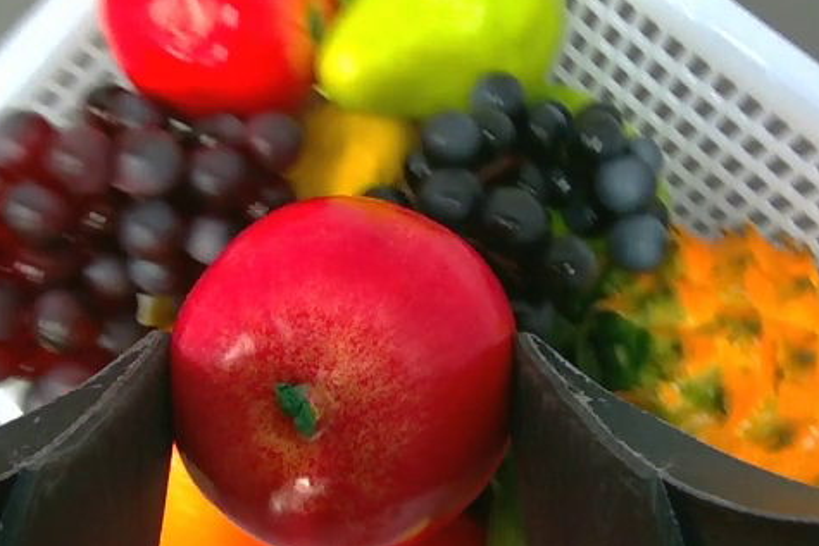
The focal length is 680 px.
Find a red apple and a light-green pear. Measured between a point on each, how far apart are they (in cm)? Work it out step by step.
Red apple: pixel (340, 372), depth ≈ 11.2 cm
Light-green pear: pixel (445, 2), depth ≈ 21.4 cm
Difference across the image ≈ 10.4 cm
Depth difference = 21.4 - 11.2 = 10.2 cm
Distance = sqrt(difference across the image^2 + depth difference^2) = sqrt(10.4^2 + 10.2^2) = 14.6 cm
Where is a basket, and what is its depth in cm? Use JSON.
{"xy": [780, 130], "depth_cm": 21.9}
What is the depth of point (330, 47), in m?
0.22
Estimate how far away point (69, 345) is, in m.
0.21
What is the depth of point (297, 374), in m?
0.11
